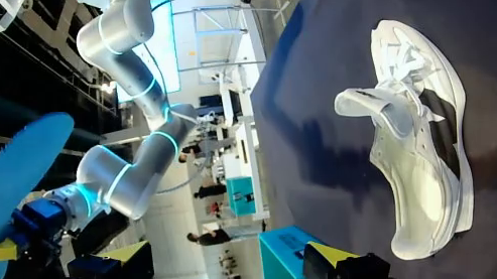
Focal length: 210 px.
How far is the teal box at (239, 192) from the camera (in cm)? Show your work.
Real span ≈ 29.0 cm
Edge pixels: (238, 178), (243, 215)
Span in pixels = √((243 - 238)² + (215 - 178)²) = 37 px
Depth = focal length · real span / span in pixels = 210 · 29.0 / 37 = 164.6 cm
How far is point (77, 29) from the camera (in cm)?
368.7
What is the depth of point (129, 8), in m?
0.330
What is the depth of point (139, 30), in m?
0.365
